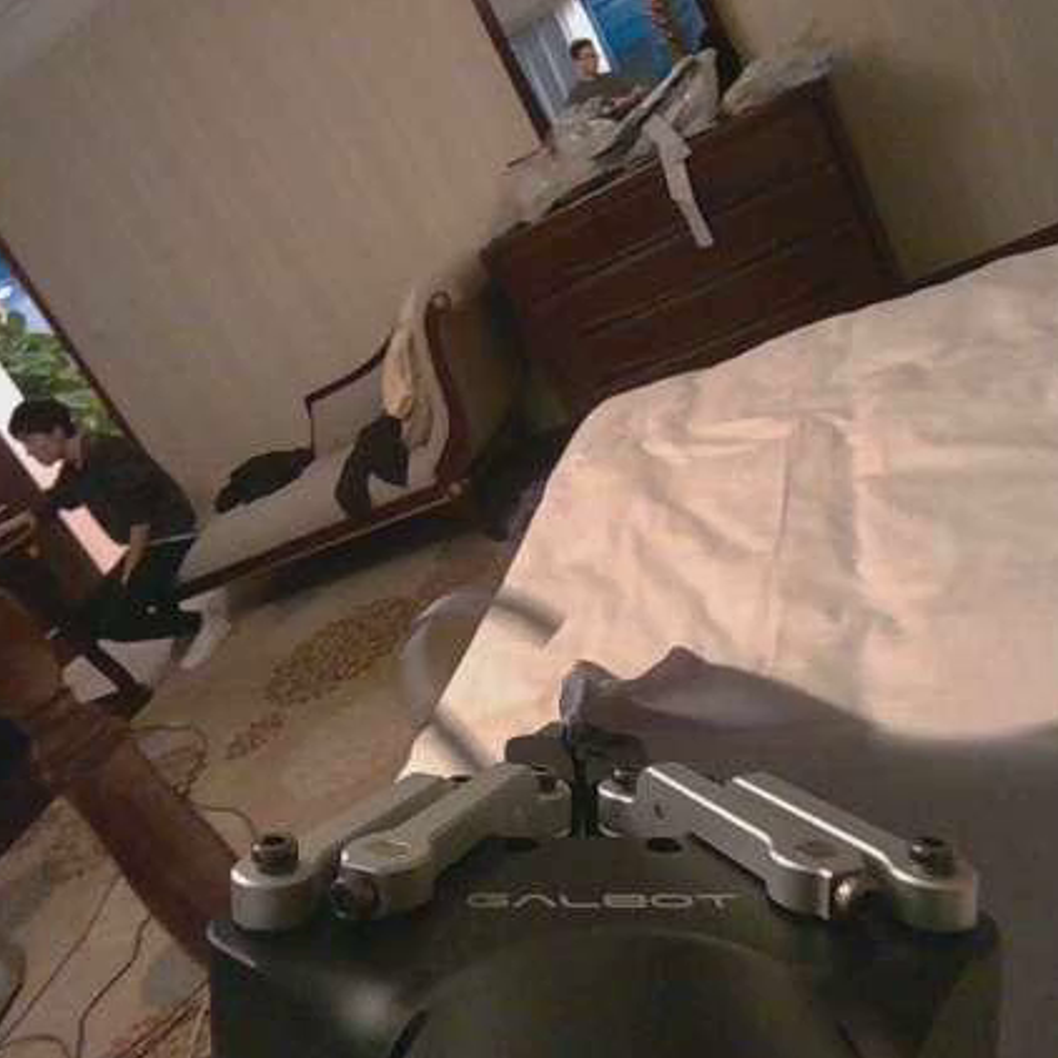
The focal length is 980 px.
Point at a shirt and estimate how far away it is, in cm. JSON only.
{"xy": [116, 480], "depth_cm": 382.9}
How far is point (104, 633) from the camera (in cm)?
383.5
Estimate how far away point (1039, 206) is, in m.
3.230
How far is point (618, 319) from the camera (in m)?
3.256
